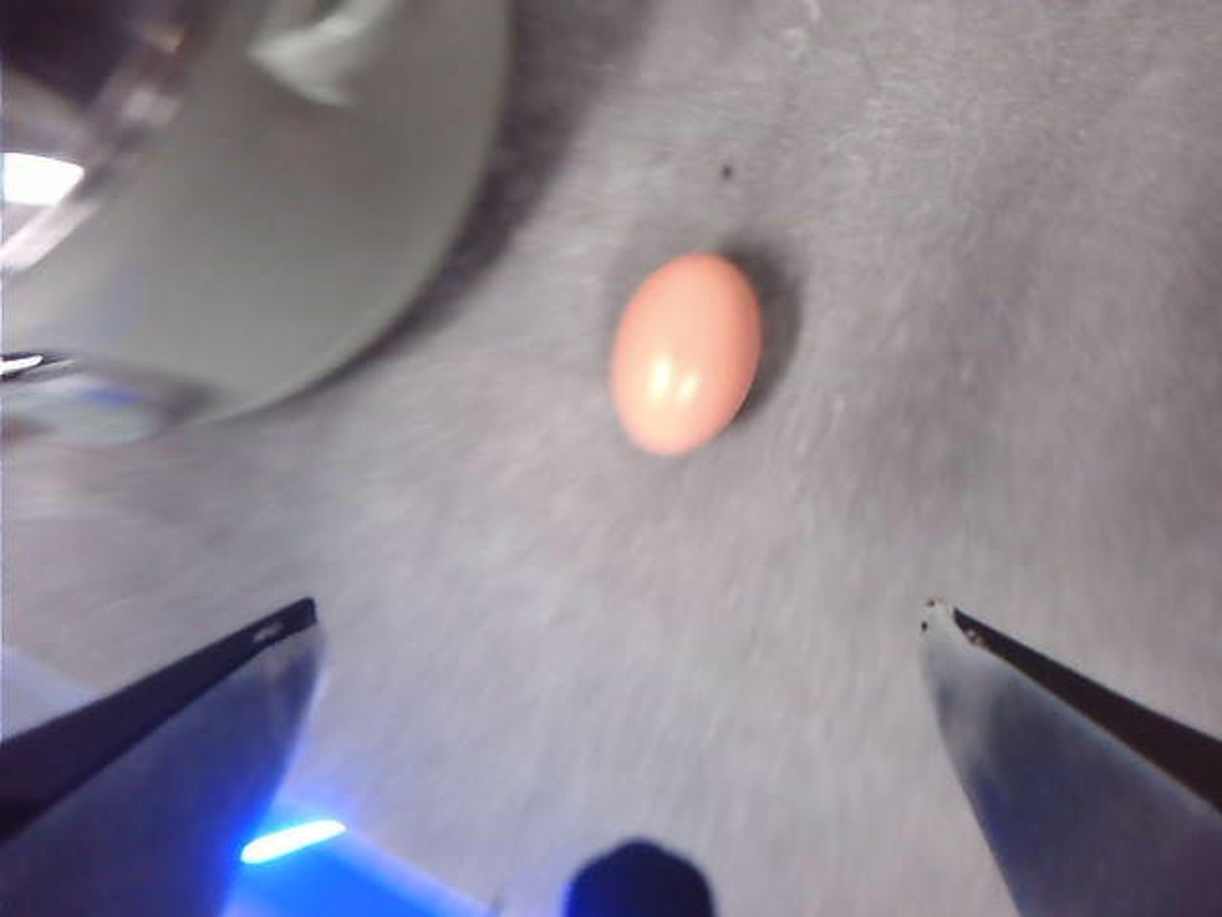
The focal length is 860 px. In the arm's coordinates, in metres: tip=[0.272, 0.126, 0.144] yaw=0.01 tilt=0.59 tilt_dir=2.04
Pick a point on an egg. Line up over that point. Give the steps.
Egg: pixel (684, 358)
Spot straight below the gripper: (749, 608)
Gap right in the picture ~ -0.013 m
Gap up in the picture ~ 0.070 m
Picture right, in the arm's axes = (cos(yaw), sin(yaw)) = (cos(0.01), sin(0.01)) = (1.000, 0.010)
Picture up, in the arm's axes = (-sin(yaw), cos(yaw)) = (-0.010, 1.000)
Move = gap right * picture right + gap up * picture up = -0.013 * (1.000, 0.010) + 0.070 * (-0.010, 1.000) = (-0.014, 0.070) m
Goal = tip + move = (0.272, 0.126) + (-0.014, 0.070) = (0.258, 0.196) m
Length of the move = sqrt((-0.014)**2 + 0.070**2) = 0.071 m
Lined up before moving (within 0.02 m)? 0.071 >= 0.02, so no
